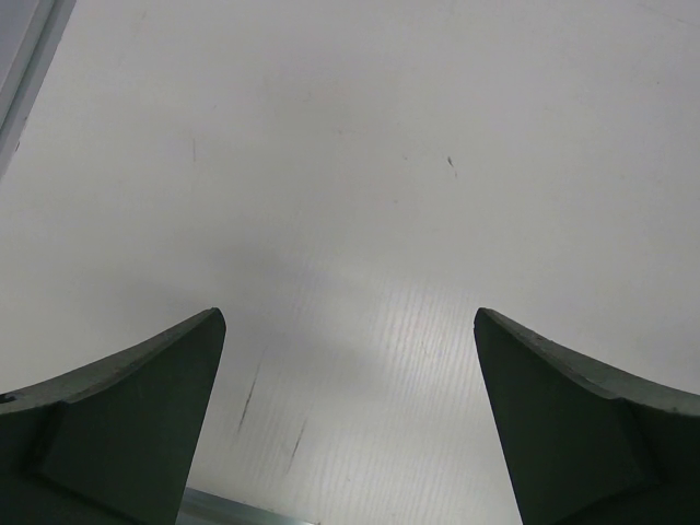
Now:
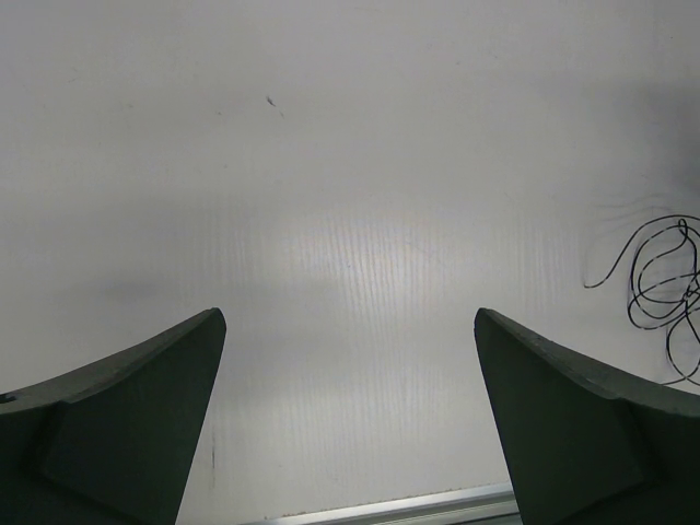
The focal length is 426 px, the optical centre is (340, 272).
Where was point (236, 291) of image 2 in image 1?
[369, 308]
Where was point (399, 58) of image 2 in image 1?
[571, 159]
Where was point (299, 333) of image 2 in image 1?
[408, 364]
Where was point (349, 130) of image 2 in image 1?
[509, 205]
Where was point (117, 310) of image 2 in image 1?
[270, 288]
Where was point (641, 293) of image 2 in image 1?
out of view
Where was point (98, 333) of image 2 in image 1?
[248, 301]
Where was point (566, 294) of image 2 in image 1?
hidden
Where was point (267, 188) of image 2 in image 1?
[424, 231]
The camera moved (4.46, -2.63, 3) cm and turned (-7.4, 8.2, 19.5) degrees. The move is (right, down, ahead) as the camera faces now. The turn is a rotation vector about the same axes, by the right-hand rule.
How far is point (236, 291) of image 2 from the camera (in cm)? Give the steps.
Same point in image 1: (369, 308)
Lens distortion: small
With the camera's turn undone = (369, 308) rotated by (7.4, -8.2, -19.5) degrees = (310, 252)
Shift in x = 310 - 236 = 74 px
Pixels from centre = 310 - 340 = -30 px
Depth = (focal length · move right - pixels from centre · move ahead) / shift = (426 · 4.46 - (-30) · 3) / 74 = (1899.96 - (-90)) / 74 = 1989.96 / 74 = 26.9 cm
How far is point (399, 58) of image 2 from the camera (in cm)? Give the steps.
Same point in image 1: (571, 159)
Lens distortion: too large to triangulate
Depth by eye ≈ 28.6 cm
